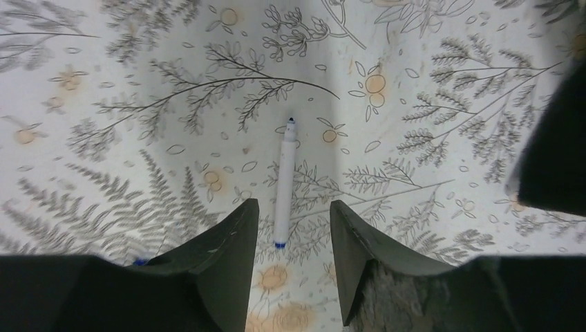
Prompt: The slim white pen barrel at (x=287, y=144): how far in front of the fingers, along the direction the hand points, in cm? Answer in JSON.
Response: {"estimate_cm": 5.1}

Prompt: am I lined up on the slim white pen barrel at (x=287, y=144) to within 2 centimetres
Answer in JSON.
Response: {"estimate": true}

